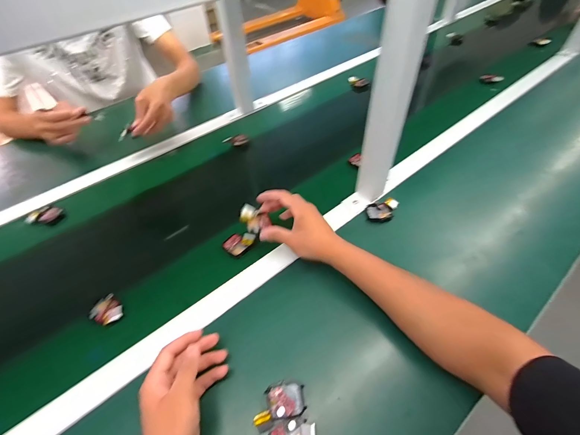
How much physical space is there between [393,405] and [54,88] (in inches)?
42.49

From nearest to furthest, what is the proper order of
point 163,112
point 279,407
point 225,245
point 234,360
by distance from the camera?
point 279,407
point 234,360
point 225,245
point 163,112

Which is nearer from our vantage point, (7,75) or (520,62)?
(7,75)

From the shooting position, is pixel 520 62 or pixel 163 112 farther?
pixel 520 62

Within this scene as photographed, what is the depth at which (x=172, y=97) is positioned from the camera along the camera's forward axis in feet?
2.300

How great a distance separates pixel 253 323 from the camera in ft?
1.333

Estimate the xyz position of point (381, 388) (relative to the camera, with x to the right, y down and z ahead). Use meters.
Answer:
(0.114, 0.212, 0.368)

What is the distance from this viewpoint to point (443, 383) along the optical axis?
0.356 metres

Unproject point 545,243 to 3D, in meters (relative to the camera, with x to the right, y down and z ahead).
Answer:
(0.428, 0.043, 0.499)

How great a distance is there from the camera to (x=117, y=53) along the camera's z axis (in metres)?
0.825

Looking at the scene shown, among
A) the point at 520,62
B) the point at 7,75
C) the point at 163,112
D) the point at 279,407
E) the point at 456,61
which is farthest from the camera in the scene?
the point at 456,61

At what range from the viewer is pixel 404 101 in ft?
1.406

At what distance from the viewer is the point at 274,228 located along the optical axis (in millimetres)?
455

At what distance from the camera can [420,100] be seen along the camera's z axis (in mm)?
1297

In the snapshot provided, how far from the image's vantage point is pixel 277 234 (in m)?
0.452

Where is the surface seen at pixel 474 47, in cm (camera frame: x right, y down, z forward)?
(69.6, -64.4, 112.6)

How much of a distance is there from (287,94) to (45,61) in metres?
0.623

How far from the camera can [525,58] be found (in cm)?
83.1

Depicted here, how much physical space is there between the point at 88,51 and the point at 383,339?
97.8 centimetres

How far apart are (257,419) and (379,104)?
0.443m

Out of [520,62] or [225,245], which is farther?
[520,62]

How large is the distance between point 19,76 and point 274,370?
37.85 inches

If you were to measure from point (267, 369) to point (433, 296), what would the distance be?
23.0 centimetres
